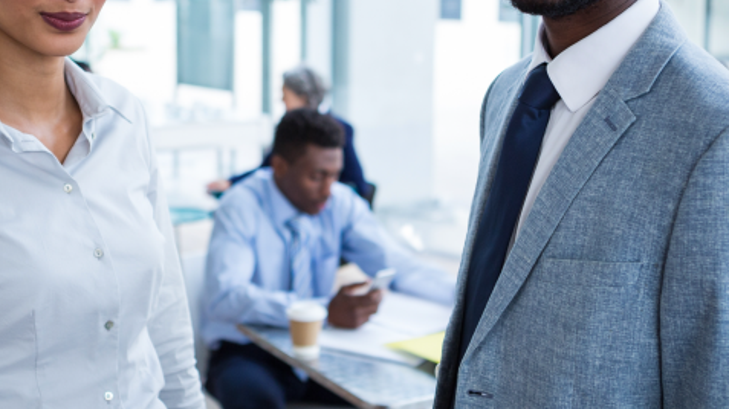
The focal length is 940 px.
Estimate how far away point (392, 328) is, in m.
2.602
